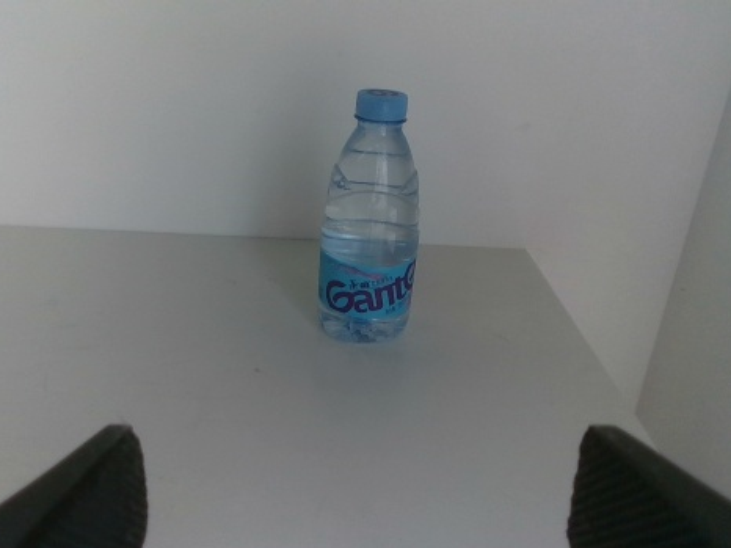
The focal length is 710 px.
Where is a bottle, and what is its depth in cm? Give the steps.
Position in the image: (369, 236)
Endpoints: (365, 342), (375, 89)
Size in the image = sqrt((375 - 365)^2 + (342 - 89)^2) = 253 px
True size ≈ 17.1 cm
Distance = focal length * true size / size in the image = 710 * 17.1 / 253 = 48.0 cm
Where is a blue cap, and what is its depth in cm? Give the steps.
Position in the image: (380, 102)
Endpoints: (356, 105), (407, 105)
Size in the image = 407 - 356 = 51 px
True size ≈ 3.3 cm
Distance = focal length * true size / size in the image = 710 * 3.3 / 51 = 45.9 cm
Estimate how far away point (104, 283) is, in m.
0.56
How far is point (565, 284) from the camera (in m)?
0.71
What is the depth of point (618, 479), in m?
0.10
